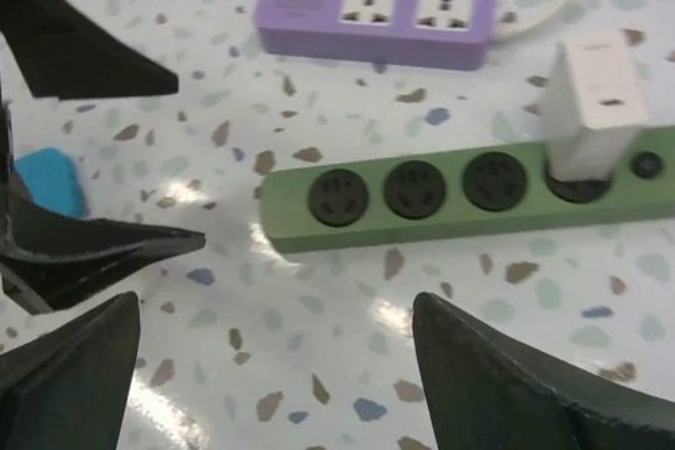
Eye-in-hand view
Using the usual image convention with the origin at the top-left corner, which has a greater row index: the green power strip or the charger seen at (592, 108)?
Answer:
The green power strip
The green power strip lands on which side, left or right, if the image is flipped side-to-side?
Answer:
Left
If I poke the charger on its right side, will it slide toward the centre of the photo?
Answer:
Yes
